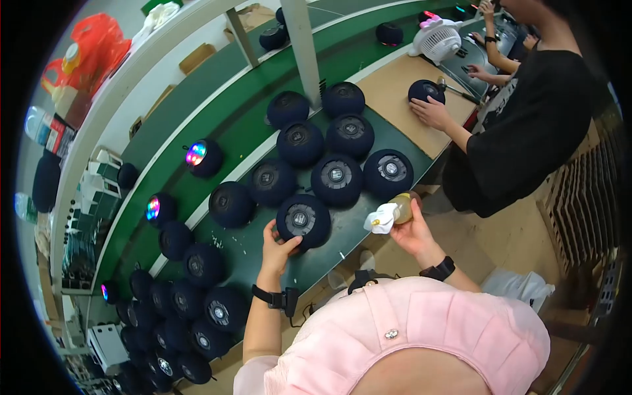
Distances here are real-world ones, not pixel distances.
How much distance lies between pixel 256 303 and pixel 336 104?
55.9 centimetres

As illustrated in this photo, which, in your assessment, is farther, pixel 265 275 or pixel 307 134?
pixel 307 134

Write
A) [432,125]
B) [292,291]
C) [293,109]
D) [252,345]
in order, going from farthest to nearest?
1. [293,109]
2. [432,125]
3. [292,291]
4. [252,345]

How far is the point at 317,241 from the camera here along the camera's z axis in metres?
0.536

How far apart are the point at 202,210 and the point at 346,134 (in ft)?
1.703

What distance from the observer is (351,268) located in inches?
48.52

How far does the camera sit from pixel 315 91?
56.5 cm

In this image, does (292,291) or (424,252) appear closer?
(424,252)

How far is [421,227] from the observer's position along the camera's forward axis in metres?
0.396

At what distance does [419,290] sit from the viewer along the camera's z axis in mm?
232

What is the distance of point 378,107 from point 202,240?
29.09 inches

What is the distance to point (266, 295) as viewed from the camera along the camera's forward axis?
0.372 metres

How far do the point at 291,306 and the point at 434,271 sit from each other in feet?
1.028

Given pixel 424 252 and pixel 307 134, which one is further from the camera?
pixel 307 134

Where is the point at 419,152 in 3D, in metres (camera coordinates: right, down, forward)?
(0.298, -0.149, 0.576)

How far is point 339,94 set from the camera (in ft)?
1.807

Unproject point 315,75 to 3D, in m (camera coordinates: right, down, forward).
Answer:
(-0.028, -0.363, 0.510)

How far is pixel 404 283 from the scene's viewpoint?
0.261 meters

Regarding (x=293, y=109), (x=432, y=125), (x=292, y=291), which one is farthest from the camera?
(x=293, y=109)

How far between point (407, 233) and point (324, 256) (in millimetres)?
226

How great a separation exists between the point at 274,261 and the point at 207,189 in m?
0.411

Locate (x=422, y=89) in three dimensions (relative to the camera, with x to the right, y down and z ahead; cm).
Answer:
(32.2, -36.6, 54.2)

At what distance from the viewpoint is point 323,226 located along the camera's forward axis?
53.1 centimetres
